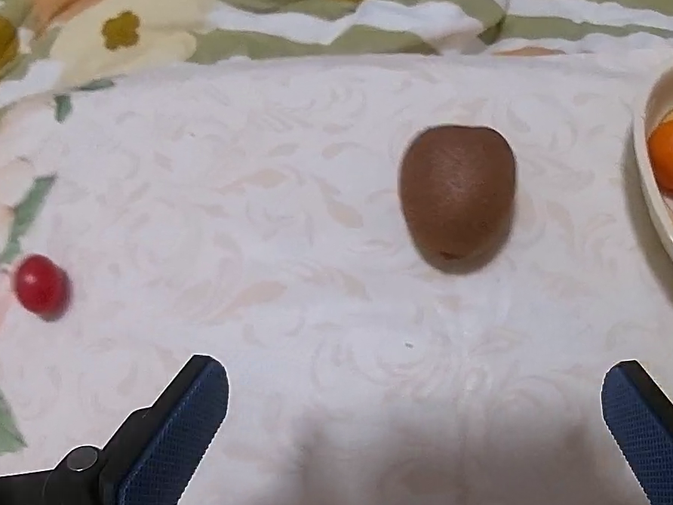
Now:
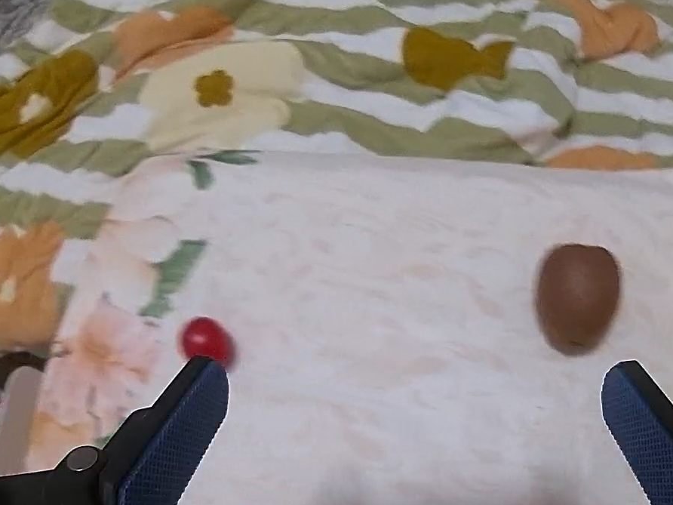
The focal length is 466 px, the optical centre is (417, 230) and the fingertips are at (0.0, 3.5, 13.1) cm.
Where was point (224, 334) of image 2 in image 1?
[57, 272]
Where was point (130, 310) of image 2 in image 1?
out of view
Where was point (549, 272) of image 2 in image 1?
[413, 160]
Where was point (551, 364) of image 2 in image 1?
[425, 285]
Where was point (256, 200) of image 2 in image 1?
[108, 123]
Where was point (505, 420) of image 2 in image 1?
[360, 362]
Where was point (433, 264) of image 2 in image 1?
[281, 169]
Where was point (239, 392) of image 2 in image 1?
[71, 337]
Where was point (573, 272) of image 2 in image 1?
[443, 158]
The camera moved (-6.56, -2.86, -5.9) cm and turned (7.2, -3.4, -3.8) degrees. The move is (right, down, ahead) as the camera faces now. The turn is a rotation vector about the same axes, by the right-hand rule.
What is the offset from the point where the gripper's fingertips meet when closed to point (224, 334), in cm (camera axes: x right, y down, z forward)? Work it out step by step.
In image 1: (57, 272)
Lens distortion: too large to triangulate
Estimated depth ≈ 25.2 cm
Right of the camera ≈ -11.4 cm
Down from the camera ≈ 6.1 cm
Offset = (right, down, depth) - fingertips = (-11.4, 6.1, 25.2) - (0.0, 3.5, 13.1) = (-11.4, 2.6, 12.1) cm
If I closed now, would that point be between the fingertips? no
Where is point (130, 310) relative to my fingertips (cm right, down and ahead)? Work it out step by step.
In image 1: out of view, so can't triangulate
Estimated depth ≈ 27.6 cm
Right of the camera ≈ -20.0 cm
Down from the camera ≈ 5.6 cm
Offset = (right, down, depth) - fingertips = (-20.0, 5.6, 27.6) - (0.0, 3.5, 13.1) = (-20.0, 2.1, 14.5) cm
If I closed now, would that point be between the fingertips? no
